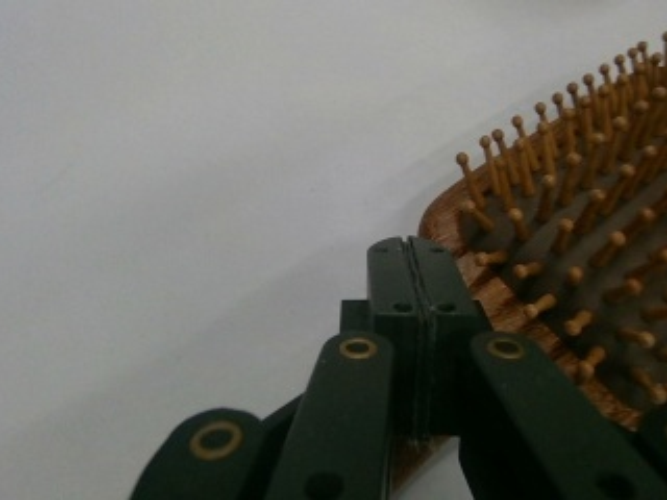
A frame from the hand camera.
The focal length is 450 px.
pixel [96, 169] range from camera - 15.2 centimetres
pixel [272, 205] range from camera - 14.5 centimetres
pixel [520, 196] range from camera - 11.7 centimetres
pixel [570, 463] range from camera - 4.7 centimetres
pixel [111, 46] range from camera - 18.3 centimetres
